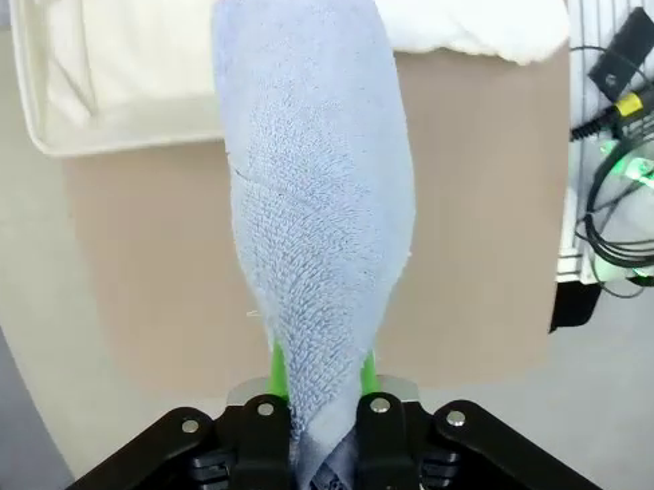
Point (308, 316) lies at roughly 13.1cm from the camera.
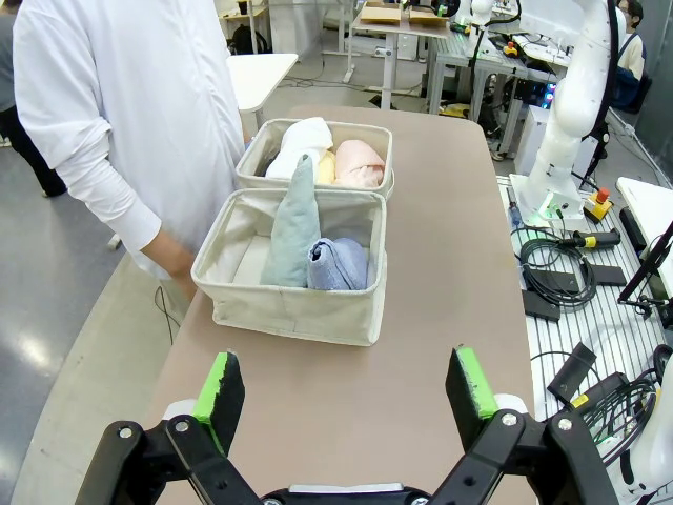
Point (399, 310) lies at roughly 63.8cm from the camera.
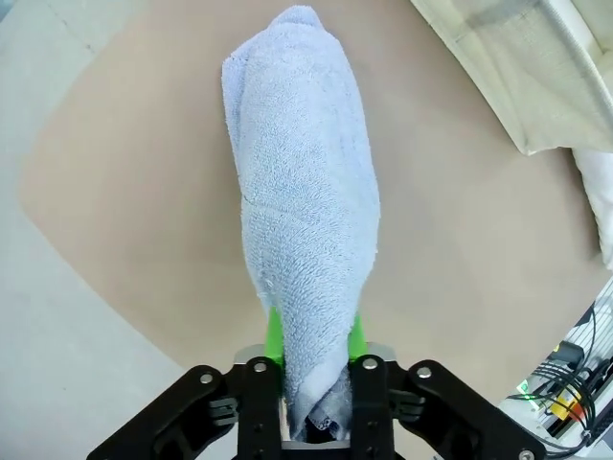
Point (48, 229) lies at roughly 25.2cm from the camera.
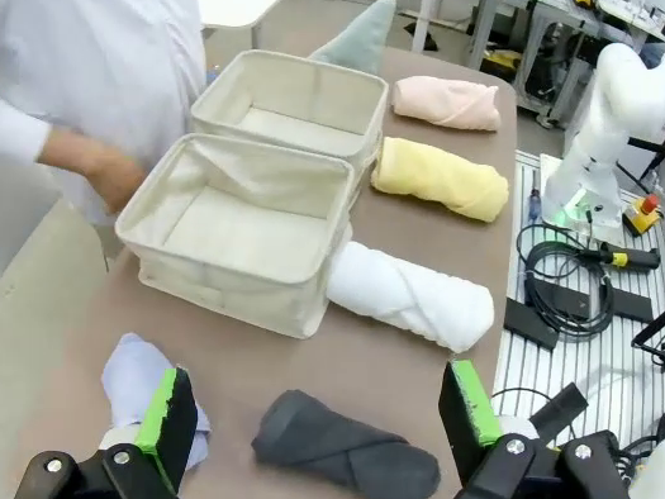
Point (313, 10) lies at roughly 311.4cm from the camera.
